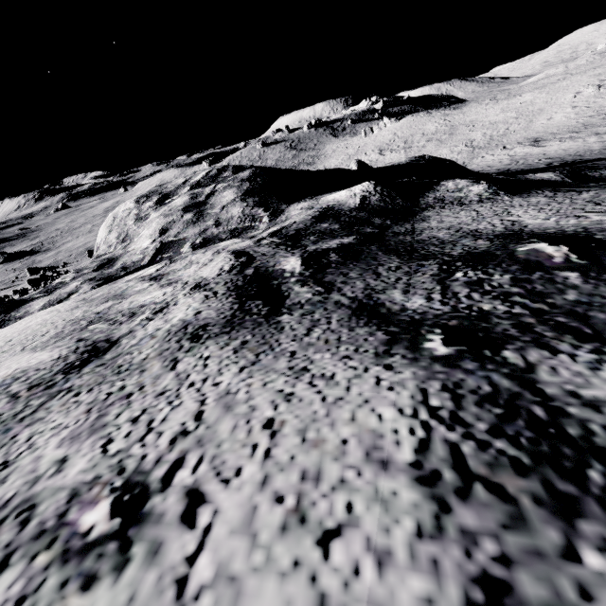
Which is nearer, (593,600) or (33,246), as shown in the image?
(593,600)

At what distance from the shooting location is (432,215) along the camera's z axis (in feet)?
9.02

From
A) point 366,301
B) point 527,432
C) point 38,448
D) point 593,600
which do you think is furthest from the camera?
point 366,301

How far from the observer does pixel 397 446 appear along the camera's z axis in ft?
2.10

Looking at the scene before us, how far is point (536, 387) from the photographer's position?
74 centimetres

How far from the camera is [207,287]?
70.6 inches

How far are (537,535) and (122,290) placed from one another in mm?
2701

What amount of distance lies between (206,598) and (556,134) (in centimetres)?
4669

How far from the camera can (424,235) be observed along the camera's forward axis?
2195 mm

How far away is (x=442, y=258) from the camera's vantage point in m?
1.67

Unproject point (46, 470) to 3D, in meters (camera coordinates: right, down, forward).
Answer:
(-0.68, 0.44, 0.80)

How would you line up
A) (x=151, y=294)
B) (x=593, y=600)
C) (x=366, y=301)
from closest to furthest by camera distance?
(x=593, y=600)
(x=366, y=301)
(x=151, y=294)

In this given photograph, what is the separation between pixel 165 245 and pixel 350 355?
3837 mm

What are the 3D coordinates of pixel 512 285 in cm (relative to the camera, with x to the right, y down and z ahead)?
(87, -7, 125)

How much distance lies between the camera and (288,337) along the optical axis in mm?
1204

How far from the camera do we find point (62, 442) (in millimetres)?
892

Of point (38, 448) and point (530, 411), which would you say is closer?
point (530, 411)

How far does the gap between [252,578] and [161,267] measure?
2.68m

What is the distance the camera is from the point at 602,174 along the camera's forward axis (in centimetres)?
323

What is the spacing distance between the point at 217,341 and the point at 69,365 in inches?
27.9

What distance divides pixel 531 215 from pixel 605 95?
5613 cm

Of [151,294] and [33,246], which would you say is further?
[33,246]

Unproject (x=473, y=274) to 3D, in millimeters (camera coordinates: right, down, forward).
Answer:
(784, -133, 1391)
